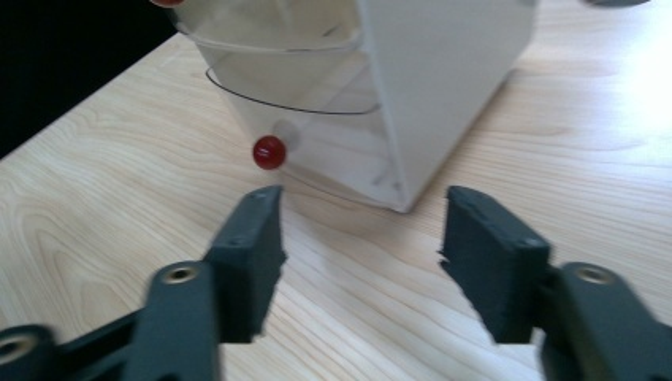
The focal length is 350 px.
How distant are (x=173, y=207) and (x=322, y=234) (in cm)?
12.9

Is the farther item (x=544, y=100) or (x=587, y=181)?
(x=544, y=100)

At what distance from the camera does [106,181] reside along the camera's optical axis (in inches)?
12.28

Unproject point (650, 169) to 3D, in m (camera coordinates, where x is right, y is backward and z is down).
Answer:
(0.151, -0.164, -0.010)

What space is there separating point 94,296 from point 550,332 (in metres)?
0.258

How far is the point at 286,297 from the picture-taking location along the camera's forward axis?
0.591 feet

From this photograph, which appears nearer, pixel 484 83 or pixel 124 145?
pixel 484 83

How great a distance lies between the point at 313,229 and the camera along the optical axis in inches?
8.03

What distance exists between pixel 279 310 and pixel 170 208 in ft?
0.441

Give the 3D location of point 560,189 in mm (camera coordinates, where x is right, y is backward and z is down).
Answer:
(113, -172, 0)

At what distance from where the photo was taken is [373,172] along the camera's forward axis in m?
0.181

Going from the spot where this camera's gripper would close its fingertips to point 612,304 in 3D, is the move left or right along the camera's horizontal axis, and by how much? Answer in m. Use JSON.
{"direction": "right", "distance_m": 0.039}

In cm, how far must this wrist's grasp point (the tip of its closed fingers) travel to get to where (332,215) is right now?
9.5

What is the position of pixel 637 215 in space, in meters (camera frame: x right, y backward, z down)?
(0.135, -0.153, 0.011)

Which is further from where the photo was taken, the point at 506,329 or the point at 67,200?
the point at 67,200

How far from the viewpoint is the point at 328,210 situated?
0.210 m

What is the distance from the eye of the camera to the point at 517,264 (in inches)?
2.75

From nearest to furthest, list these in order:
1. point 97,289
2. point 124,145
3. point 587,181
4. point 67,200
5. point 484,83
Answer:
1. point 587,181
2. point 484,83
3. point 97,289
4. point 67,200
5. point 124,145

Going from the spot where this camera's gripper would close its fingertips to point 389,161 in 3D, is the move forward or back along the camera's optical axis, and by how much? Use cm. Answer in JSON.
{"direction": "forward", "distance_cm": 5.4}

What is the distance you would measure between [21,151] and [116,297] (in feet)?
1.129

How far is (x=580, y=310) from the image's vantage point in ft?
0.190

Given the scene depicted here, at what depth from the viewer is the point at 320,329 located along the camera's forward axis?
0.164 m

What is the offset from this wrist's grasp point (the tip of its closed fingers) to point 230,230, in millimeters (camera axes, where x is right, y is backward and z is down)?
(-32, 36, 3)

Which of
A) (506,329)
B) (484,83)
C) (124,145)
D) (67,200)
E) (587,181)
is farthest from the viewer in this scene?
(124,145)

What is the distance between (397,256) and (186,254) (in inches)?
5.38

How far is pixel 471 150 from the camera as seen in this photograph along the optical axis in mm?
207

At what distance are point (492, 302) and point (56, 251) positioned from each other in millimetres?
318
